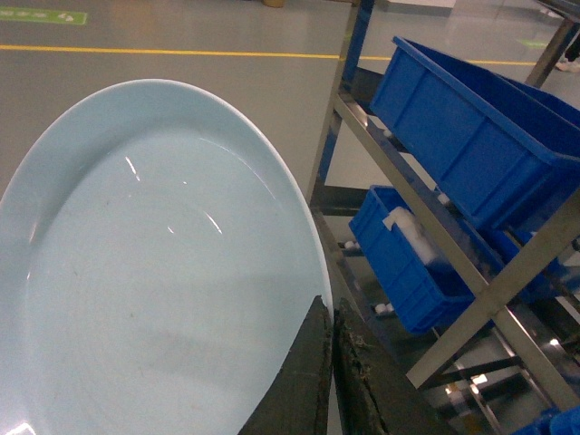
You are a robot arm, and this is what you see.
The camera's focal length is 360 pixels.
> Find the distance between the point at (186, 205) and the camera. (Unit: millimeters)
The depth is 142 mm.
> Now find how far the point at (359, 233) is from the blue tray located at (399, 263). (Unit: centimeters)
20.1 cm
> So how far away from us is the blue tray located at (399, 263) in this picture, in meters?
0.989 m.
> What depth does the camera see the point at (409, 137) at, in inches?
Somewhere near 31.4 in.
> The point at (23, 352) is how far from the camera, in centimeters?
15.9 cm or so.
